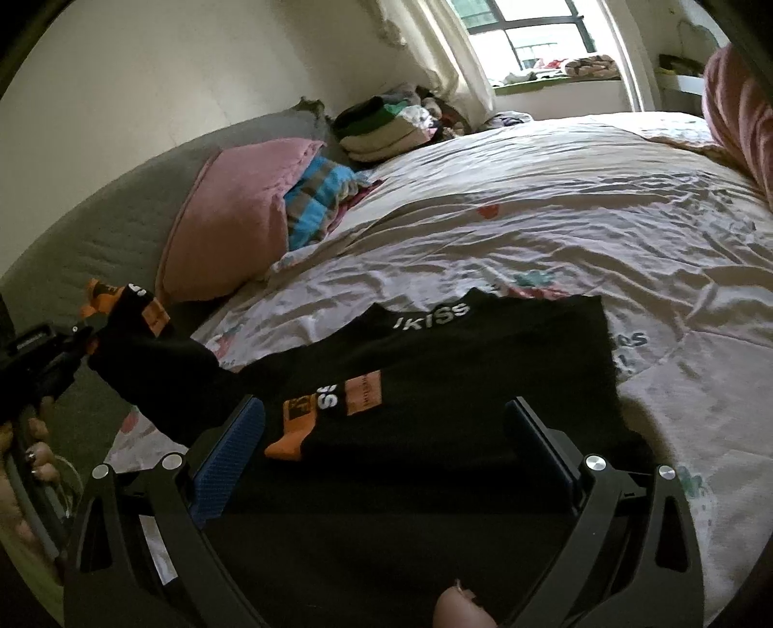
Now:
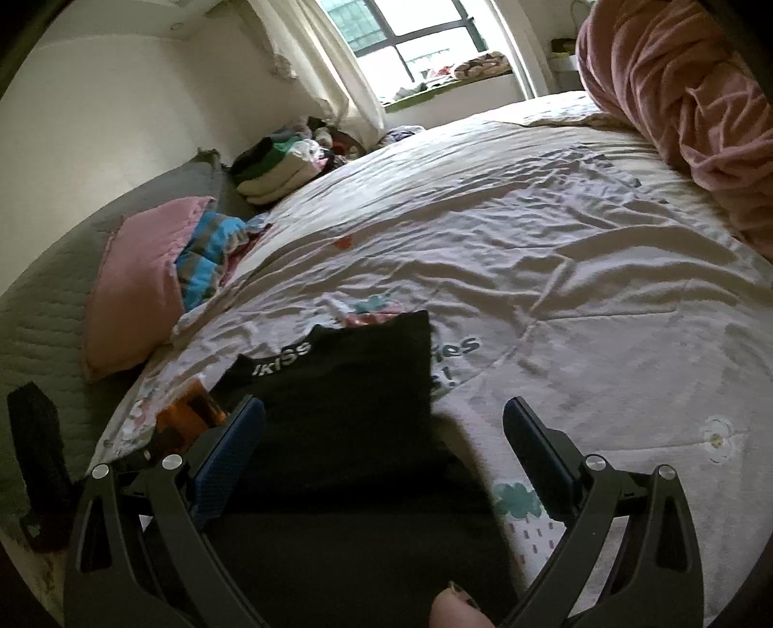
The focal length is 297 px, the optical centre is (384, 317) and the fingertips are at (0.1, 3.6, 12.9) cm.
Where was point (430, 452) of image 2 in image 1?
[623, 433]
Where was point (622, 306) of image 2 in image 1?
[749, 335]
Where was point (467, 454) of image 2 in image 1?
[654, 439]
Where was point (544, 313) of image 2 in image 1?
[697, 325]
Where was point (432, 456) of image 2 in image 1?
[624, 437]
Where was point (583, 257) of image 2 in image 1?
[723, 283]
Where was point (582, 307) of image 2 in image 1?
[723, 327]
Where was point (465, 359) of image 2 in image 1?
[637, 351]
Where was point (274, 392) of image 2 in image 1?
[416, 351]
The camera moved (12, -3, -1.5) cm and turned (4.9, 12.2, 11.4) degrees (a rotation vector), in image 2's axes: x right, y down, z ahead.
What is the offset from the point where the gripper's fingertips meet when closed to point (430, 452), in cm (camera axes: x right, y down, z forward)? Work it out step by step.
Same point in image 1: (623, 433)
Lens distortion: too large to triangulate
Estimated depth ≈ 19.5 cm
Right of the camera ≈ 3.3 cm
Down from the camera ≈ 9.6 cm
Offset = (right, down, depth) - fingertips = (3.3, 9.6, 19.5) - (0.1, 3.6, 12.9) = (3.2, 6.0, 6.6) cm
Between the fingers? no
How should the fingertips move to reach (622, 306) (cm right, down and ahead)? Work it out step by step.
Same point in image 1: (749, 335)
Lens distortion: too large to triangulate
Estimated depth ≈ 20.1 cm
Right of the camera ≈ 21.2 cm
Down from the camera ≈ -0.9 cm
Offset = (right, down, depth) - fingertips = (21.2, -0.9, 20.1) - (0.1, 3.6, 12.9) = (21.1, -4.5, 7.2) cm
Between the fingers? no
